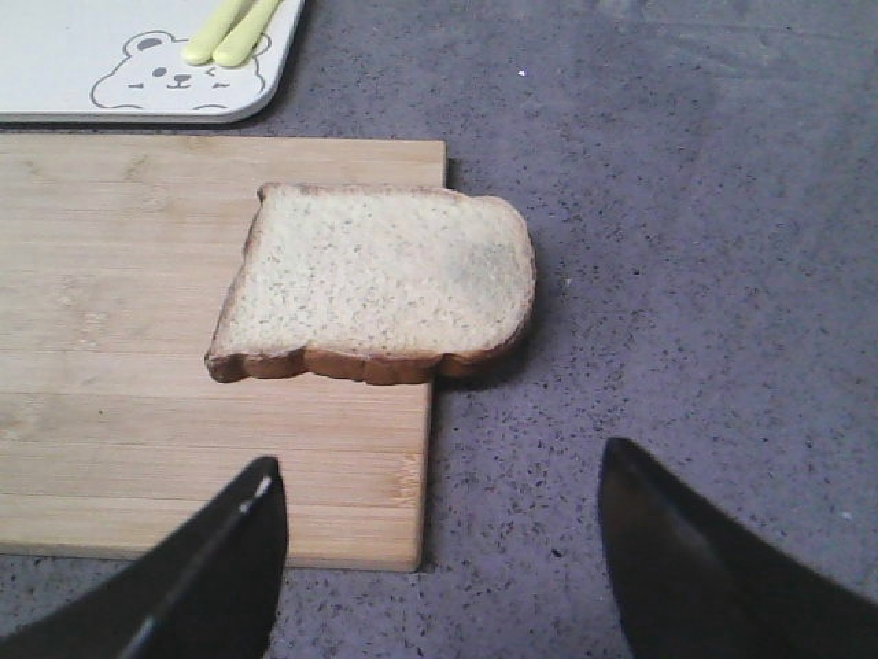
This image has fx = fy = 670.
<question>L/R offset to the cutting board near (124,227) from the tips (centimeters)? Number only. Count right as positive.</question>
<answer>-16.8</answer>
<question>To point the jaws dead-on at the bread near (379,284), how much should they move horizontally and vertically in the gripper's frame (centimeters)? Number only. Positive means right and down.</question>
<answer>(-3.0, 2.4)</answer>
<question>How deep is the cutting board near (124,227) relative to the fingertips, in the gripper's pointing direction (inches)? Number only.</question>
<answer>9.9</answer>
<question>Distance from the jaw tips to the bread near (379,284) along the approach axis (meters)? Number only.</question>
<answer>0.192</answer>
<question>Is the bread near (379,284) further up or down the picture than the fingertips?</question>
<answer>up</answer>
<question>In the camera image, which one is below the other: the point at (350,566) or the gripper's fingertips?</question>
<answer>the point at (350,566)</answer>
